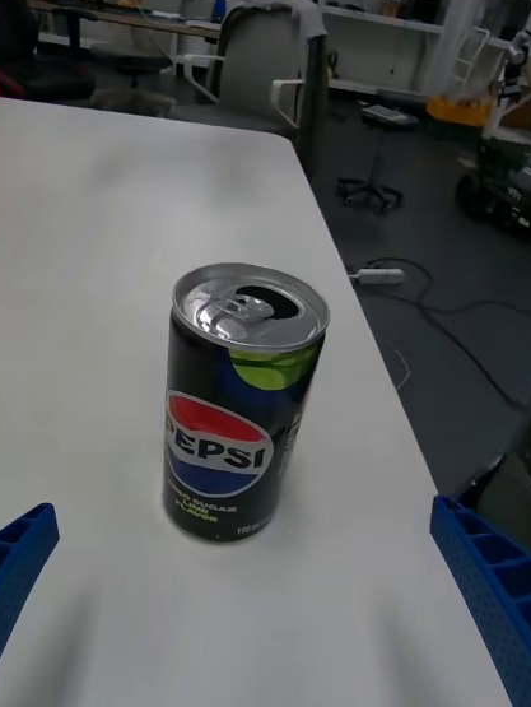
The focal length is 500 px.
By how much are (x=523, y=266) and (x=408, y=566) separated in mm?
2838

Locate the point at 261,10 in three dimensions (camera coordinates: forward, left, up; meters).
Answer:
(2.353, 0.019, 1.579)

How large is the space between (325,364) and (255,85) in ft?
8.236

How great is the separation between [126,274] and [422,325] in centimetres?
181.9

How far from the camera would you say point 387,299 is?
2.161 metres

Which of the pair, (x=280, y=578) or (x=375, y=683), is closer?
(x=375, y=683)

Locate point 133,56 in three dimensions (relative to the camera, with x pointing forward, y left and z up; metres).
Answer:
(3.161, 0.831, 1.859)

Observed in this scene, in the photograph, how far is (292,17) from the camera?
91.03 inches

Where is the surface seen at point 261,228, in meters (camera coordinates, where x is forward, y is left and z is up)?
(0.477, 0.004, 0.117)

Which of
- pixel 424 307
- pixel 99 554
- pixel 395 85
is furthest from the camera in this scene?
pixel 395 85

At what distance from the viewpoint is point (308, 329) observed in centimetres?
16.2

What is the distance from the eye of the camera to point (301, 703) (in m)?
0.162

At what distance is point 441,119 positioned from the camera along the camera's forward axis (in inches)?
194.97

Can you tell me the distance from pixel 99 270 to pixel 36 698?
0.282m

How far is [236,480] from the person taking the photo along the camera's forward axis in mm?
182

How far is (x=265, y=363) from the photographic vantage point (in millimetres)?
152

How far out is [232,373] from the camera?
0.154m

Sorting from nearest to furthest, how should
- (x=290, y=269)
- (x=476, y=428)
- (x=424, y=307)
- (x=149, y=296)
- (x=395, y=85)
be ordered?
(x=149, y=296)
(x=290, y=269)
(x=476, y=428)
(x=424, y=307)
(x=395, y=85)

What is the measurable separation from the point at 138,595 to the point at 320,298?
0.420 ft

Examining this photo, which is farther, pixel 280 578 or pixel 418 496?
pixel 418 496

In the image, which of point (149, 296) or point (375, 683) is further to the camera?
point (149, 296)

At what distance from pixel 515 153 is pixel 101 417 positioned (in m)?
3.954

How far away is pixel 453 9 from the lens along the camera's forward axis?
461.8 centimetres
